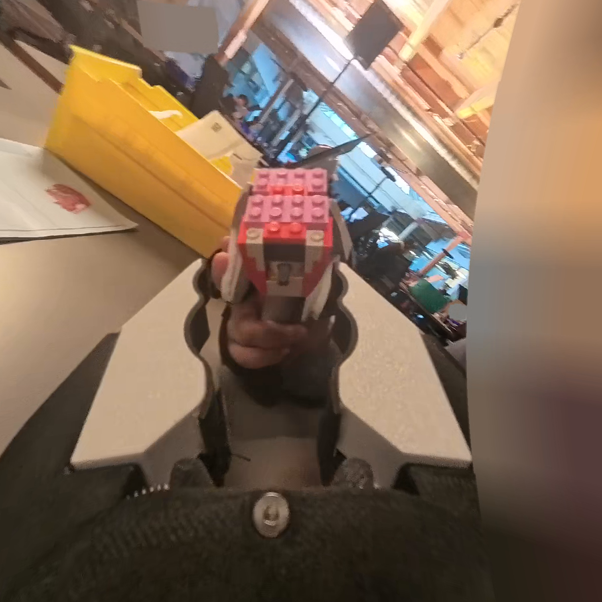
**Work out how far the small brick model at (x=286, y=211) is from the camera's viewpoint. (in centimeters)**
14.7 cm

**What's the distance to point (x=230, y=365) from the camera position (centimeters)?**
26.7 cm

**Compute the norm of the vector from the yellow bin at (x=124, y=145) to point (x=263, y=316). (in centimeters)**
25.5 cm

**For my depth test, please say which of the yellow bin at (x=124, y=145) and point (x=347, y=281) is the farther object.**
The yellow bin at (x=124, y=145)

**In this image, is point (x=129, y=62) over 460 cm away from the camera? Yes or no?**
No

